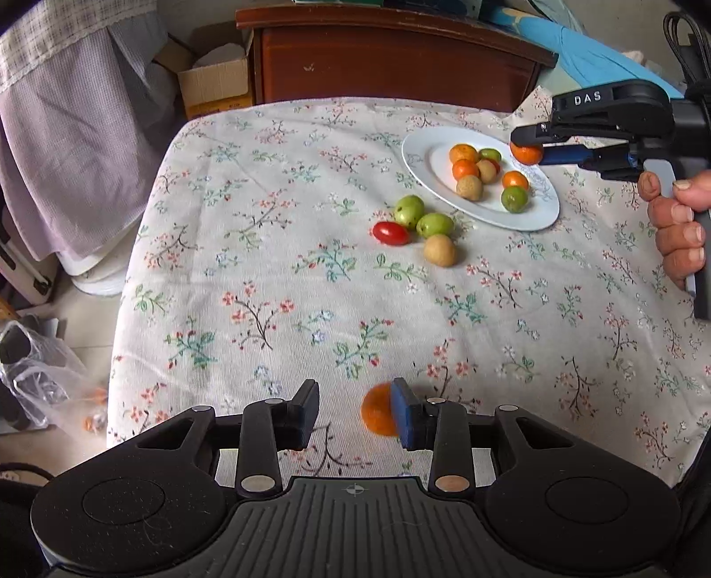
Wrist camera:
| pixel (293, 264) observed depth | 259 mm |
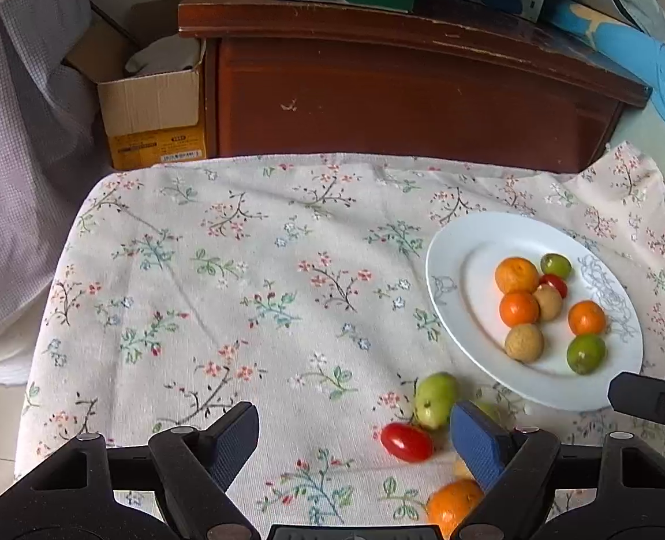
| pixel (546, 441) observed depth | 88 mm |
